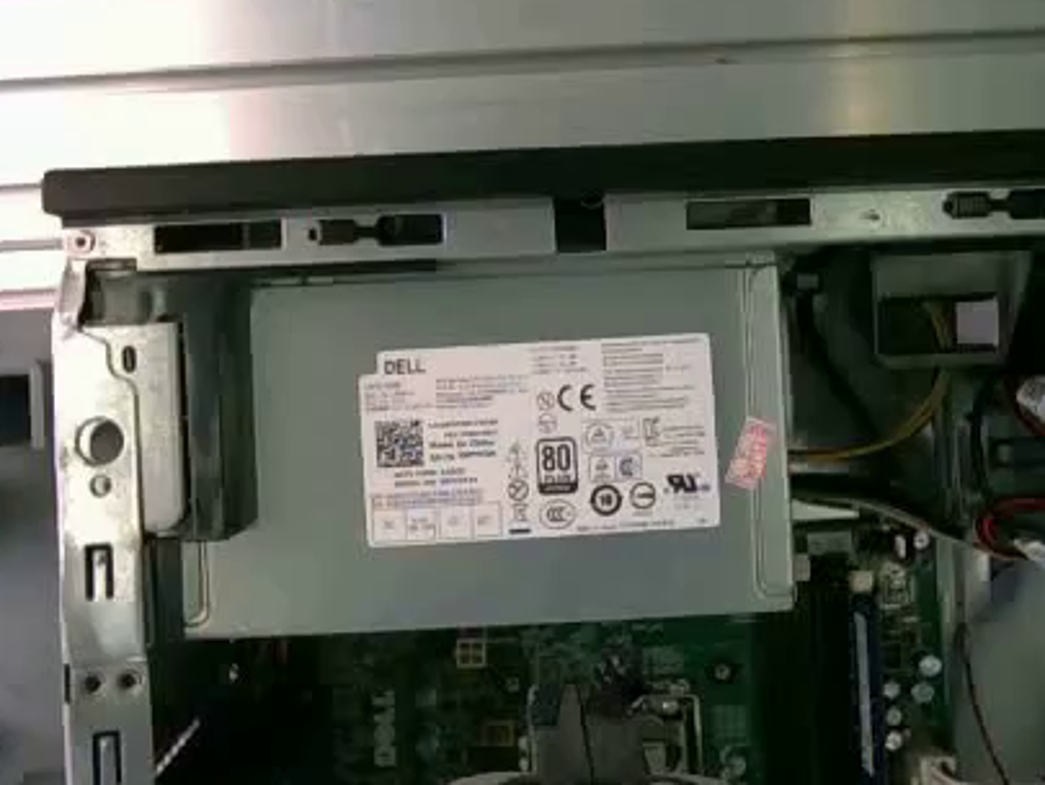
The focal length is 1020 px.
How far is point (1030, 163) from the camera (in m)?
0.216
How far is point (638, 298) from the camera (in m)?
0.223
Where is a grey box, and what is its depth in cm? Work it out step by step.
Pixel: (519, 442)
Opposite edges: (475, 273), (491, 624)
Size in the image = sqrt((491 - 475)**2 + (624 - 273)**2) = 351 px
True size ~ 7.6 cm
Distance = focal length * true size / size in the image = 1020 * 7.6 / 351 = 22.1 cm
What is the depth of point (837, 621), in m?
0.351
